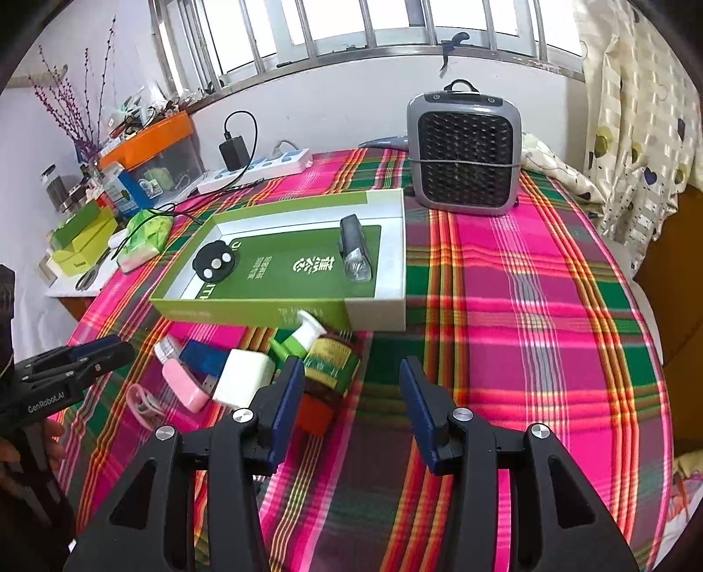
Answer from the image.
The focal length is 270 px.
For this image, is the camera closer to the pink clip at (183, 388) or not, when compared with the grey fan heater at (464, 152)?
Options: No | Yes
Yes
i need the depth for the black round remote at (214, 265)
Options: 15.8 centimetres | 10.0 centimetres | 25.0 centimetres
25.0 centimetres
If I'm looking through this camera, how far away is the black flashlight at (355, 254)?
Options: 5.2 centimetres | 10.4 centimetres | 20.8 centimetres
20.8 centimetres
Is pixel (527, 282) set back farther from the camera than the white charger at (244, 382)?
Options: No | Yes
Yes
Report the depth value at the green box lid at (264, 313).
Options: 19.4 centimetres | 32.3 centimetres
19.4 centimetres
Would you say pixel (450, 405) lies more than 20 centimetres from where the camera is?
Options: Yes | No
No
